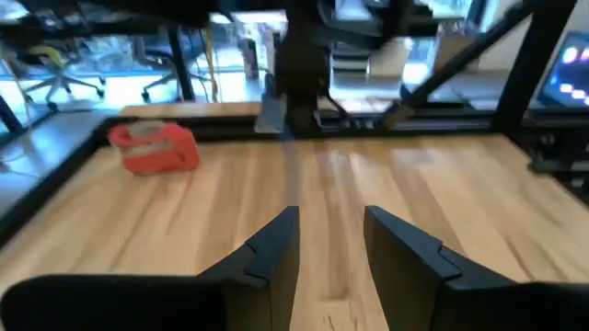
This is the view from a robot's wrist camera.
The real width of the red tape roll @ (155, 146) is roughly 11.2cm.
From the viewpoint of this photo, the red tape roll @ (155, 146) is 44.7cm away.
